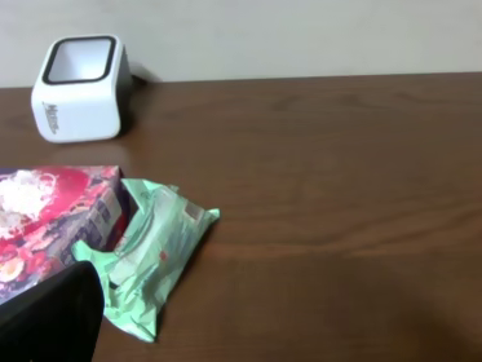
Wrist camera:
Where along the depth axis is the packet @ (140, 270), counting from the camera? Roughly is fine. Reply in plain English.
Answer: The depth is 26 centimeters.
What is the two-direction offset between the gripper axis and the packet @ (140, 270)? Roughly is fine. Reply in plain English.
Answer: Move 10 centimeters left and 11 centimeters down.
